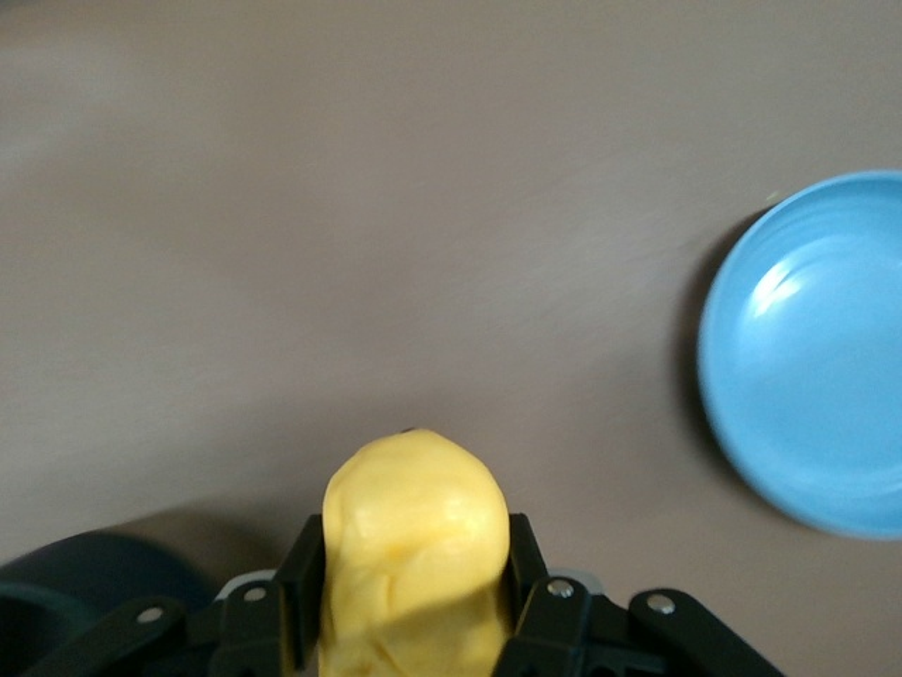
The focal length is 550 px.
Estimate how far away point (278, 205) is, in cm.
32.1
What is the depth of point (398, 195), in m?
0.321
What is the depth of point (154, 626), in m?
0.102
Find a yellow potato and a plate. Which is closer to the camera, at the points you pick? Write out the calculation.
Yellow potato: at (415, 511), depth ~ 13.9 cm
Plate: at (799, 330), depth ~ 31.0 cm
Compare the depths: 13.9 < 31.0
Answer: yellow potato
